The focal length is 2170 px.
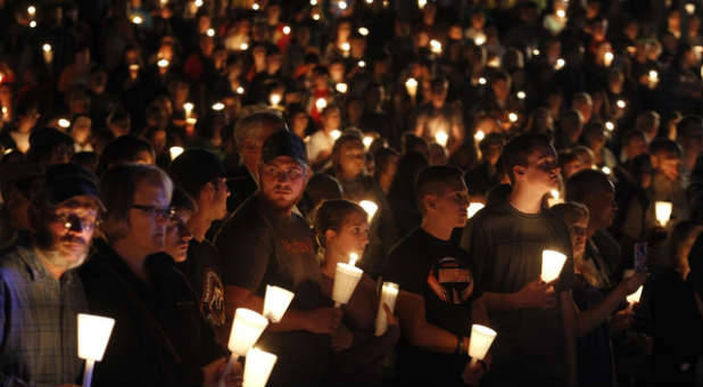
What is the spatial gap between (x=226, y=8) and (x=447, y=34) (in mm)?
4019

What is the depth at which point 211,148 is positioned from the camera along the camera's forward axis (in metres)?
18.7

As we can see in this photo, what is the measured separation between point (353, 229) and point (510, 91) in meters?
17.7

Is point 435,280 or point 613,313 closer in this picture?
point 435,280

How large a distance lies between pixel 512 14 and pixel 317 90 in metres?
10.3

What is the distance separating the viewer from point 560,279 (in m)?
11.3

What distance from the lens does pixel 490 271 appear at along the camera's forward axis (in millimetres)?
11227

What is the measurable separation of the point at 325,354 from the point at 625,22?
2718cm

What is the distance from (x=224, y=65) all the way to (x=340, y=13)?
829 centimetres

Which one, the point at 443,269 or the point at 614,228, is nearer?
the point at 443,269

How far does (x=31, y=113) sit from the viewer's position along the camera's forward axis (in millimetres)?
19203

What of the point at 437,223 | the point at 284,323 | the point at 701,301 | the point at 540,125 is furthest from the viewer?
the point at 540,125

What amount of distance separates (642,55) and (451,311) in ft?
71.1

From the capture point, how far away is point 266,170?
963 cm

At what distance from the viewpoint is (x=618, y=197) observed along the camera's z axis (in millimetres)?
19922

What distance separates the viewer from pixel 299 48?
30.1m

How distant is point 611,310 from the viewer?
11.5m

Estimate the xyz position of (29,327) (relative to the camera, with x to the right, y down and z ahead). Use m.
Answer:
(-1.01, 0.42, 6.77)

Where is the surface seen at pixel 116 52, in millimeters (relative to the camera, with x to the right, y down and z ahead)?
(-3066, -1834, 28312)

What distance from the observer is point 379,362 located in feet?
36.2

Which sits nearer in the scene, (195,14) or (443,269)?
(443,269)

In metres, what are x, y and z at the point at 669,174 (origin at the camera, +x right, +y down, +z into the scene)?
(2.92, -0.17, 19.89)

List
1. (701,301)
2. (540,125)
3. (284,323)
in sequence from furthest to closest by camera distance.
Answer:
(540,125) → (701,301) → (284,323)
